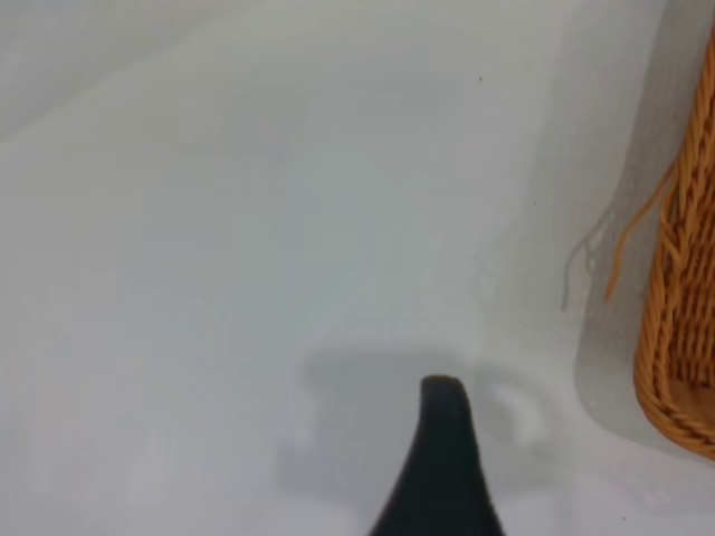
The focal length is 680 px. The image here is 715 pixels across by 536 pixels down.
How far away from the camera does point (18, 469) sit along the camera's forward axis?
18.59 inches

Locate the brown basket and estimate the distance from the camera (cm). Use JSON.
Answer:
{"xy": [682, 335], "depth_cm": 42.7}

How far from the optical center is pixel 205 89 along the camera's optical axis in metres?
0.51

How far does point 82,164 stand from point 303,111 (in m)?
0.17

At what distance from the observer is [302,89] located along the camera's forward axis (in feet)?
1.65

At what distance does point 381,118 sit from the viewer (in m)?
0.49

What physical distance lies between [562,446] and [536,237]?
0.14 meters

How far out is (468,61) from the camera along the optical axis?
490mm

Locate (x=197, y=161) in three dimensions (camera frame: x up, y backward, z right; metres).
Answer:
(0.084, -0.501, -0.122)

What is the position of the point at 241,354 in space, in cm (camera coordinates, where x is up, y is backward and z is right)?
(-5.4, -46.9, -8.4)

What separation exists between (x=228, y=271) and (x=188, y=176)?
0.257 feet

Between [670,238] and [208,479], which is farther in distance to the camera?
[208,479]

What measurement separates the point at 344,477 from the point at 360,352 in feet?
0.27

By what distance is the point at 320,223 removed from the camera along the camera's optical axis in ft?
1.57

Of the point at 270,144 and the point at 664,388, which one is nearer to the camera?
the point at 664,388

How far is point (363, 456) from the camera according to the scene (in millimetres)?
446

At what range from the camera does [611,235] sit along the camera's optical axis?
45.4 centimetres
